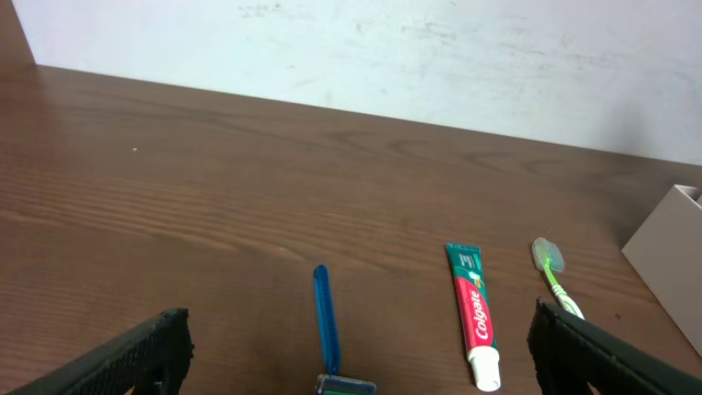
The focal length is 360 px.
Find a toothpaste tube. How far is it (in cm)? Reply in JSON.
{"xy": [464, 254], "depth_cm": 34.0}
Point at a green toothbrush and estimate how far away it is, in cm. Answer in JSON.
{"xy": [550, 261], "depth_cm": 34.7}
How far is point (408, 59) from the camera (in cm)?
54.0
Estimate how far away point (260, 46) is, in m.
0.54
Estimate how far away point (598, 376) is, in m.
0.07
